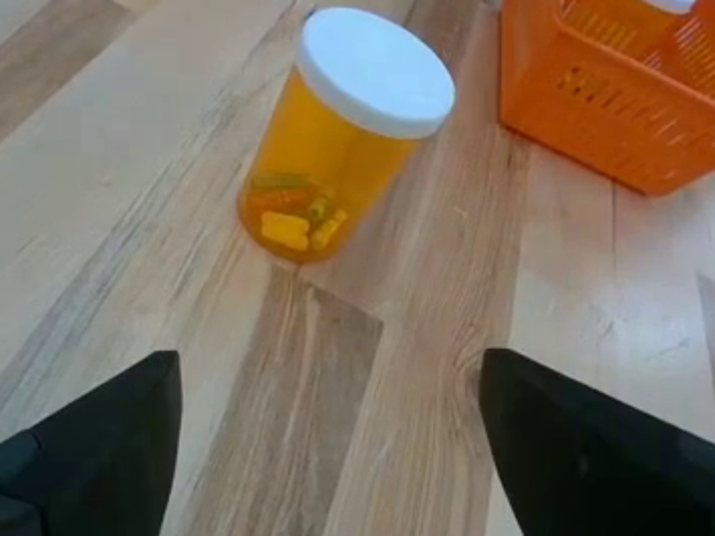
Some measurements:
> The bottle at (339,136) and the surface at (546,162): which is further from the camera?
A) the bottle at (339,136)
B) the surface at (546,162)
B)
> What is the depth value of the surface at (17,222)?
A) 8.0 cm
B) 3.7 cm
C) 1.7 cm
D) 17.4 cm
D)
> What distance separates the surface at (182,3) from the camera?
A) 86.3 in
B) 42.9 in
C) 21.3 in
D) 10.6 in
D)
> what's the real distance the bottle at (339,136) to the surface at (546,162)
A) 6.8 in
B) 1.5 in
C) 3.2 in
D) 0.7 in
A)
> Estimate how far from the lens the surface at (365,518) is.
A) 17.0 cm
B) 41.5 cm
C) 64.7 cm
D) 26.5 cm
A)
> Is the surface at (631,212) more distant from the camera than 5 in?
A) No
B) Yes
B)
